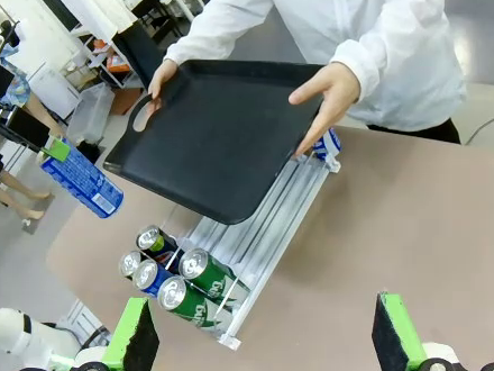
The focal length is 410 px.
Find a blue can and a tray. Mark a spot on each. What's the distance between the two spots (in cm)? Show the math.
Blue can: pixel (149, 277), depth ≈ 59.9 cm
Tray: pixel (211, 153), depth ≈ 63.0 cm
Offset across the image ≈ 21.4 cm
Depth offset = 63.0 − 59.9 = 3.1 cm
Straight-line distance = √(offset across the image² + depth offset²) = √(21.4² + 3.1²) = 21.6 cm
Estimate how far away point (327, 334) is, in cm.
56.9
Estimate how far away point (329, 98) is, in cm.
51.2
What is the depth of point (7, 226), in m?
3.265
